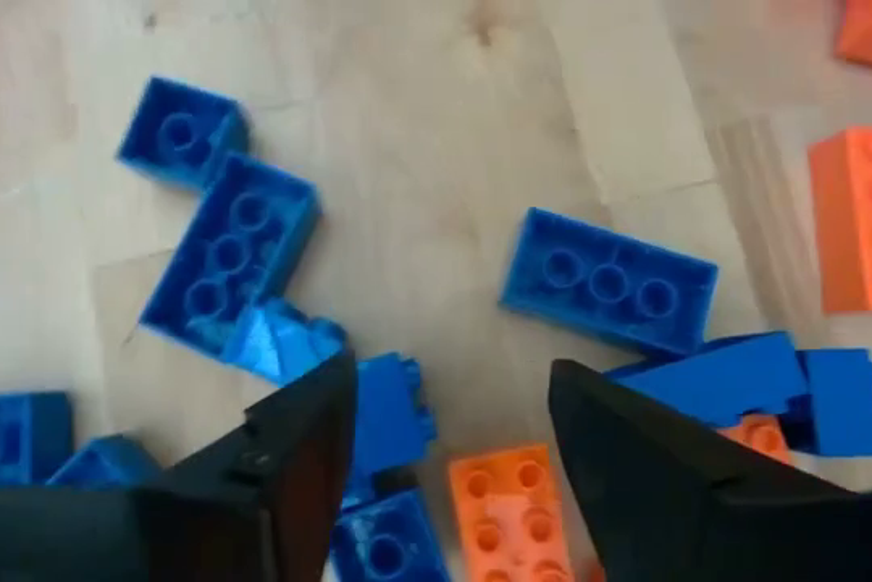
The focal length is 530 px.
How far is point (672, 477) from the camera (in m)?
0.066
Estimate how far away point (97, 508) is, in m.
0.036
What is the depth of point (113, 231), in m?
0.190
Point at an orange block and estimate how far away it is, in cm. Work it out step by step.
Position in the image: (509, 501)
Opposite edges: (460, 528), (561, 510)
Span in pixels = √((561 - 460)² + (528 - 510)²) = 103 px
True span ≈ 3.1 cm
Depth = focal length · true span / span in pixels = 530 · 3.1 / 103 = 16.0 cm
